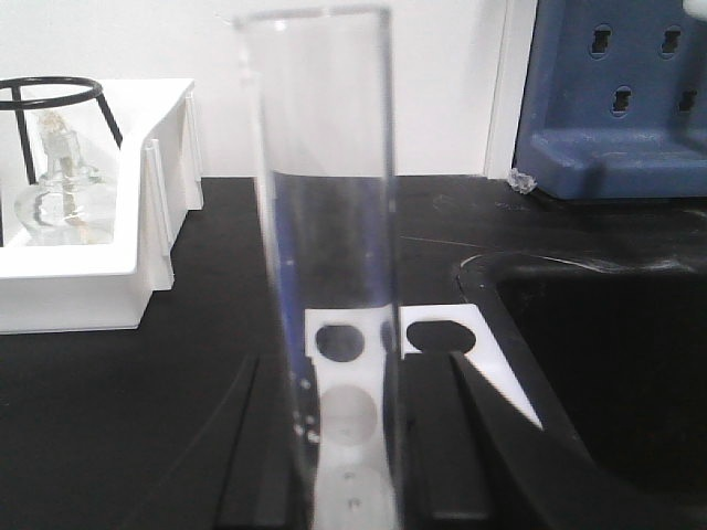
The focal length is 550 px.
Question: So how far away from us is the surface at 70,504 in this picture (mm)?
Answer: 236 millimeters

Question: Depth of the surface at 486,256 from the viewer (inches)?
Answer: 17.0 inches

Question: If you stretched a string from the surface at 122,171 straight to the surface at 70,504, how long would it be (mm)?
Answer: 169 millimeters

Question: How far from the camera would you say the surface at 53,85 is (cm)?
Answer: 39.7 centimeters

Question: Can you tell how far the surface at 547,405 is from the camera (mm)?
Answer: 290 millimeters

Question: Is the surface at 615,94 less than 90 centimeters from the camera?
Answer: yes

